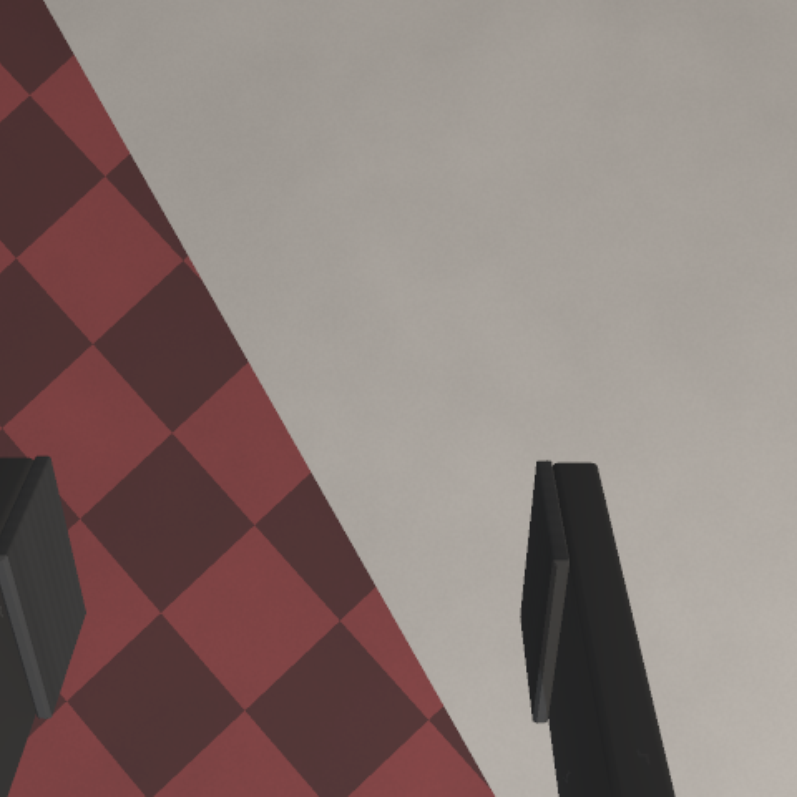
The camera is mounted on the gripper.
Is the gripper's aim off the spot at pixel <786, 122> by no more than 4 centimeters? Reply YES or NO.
NO
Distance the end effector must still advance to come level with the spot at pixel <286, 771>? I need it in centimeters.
5.7 centimeters
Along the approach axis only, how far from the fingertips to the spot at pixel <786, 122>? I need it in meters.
0.144 meters
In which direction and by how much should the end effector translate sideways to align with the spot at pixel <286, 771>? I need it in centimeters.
1.4 centimeters to the left
